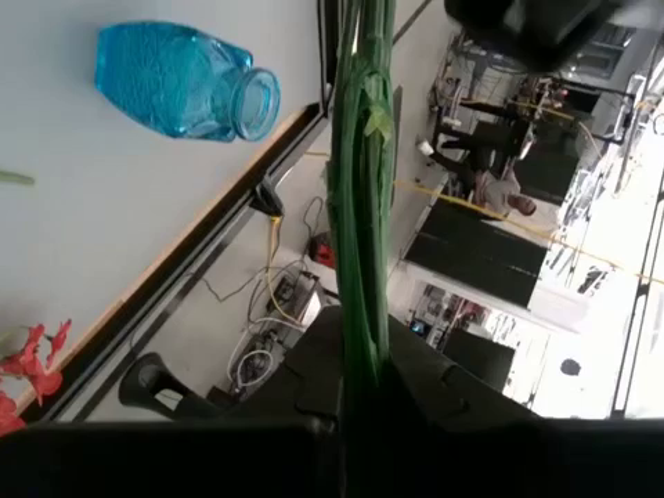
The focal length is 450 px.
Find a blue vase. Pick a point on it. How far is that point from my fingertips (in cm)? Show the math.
Where the fingertips would meet: pixel (354, 328), depth ≈ 10.9 cm
Blue vase: pixel (176, 76), depth ≈ 28.1 cm
Forward = object depth - fingertip depth = 28.1 - 10.9 = 17.2 cm
Right of the fingertips ≈ -9.5 cm
Down from the fingertips ≈ -12.9 cm
Straight-line distance = √(forward² + right² + down²) = √(17.2² + (-9.5)² + (-12.9)²) = 23.5 cm
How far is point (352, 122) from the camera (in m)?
0.09
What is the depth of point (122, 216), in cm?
40.2
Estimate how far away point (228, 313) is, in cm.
288.7
